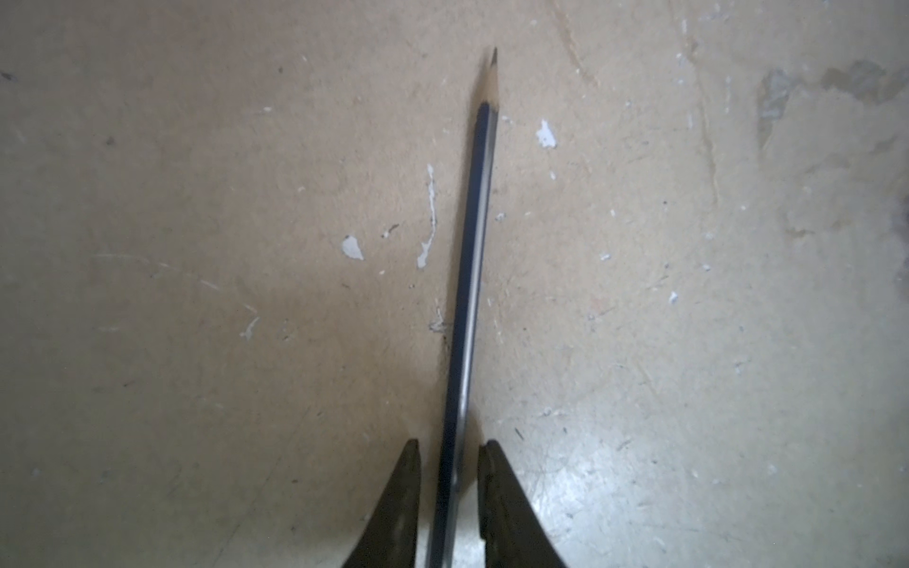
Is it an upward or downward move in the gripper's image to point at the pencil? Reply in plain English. It's up.
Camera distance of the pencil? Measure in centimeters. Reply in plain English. Somewhere near 10.1 centimeters.
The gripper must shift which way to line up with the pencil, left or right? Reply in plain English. Right!
